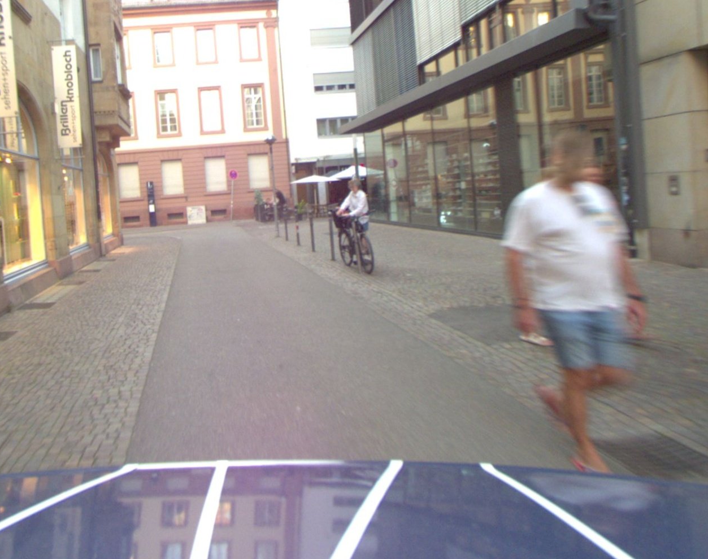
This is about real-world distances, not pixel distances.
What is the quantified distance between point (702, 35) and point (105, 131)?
1330 cm

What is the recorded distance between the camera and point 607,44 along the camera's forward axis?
9466mm

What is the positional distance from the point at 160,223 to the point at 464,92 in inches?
864

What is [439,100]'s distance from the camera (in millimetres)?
14627

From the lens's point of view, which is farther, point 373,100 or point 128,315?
point 373,100

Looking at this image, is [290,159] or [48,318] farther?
[290,159]

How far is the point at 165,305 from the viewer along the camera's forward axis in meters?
7.84

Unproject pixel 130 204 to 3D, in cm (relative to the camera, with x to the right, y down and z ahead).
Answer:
(-1371, -442, 2920)

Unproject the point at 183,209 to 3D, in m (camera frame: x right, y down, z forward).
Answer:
(-10.56, -4.21, 30.18)

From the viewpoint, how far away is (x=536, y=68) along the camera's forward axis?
36.5 feet

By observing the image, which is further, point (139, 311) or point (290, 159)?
point (290, 159)

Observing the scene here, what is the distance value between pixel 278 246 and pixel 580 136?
28.3 feet

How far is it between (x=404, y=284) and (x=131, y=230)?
23.6m

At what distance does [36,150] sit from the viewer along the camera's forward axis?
8.71 m

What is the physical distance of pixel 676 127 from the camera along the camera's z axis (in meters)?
8.62

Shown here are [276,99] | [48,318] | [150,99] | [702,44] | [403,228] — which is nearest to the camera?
[48,318]

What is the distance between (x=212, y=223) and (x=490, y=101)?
781 inches

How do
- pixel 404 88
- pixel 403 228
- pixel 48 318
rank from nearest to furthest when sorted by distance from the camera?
pixel 48 318
pixel 404 88
pixel 403 228

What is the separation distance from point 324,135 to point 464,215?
1938cm

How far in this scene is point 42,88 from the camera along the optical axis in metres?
8.65

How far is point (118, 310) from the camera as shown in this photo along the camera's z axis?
741 centimetres

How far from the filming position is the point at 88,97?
41.7 ft

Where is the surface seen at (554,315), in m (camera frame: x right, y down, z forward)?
(1.00, 0.17, 3.14)
